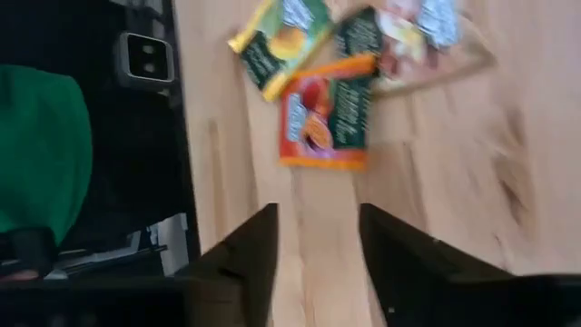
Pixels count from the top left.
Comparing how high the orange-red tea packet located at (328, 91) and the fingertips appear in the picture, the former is higher.
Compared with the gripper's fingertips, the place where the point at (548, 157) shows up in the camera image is higher.
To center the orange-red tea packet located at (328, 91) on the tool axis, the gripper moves 0.009 meters right and 0.034 meters up.
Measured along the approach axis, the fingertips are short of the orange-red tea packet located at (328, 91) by 0.089 meters.
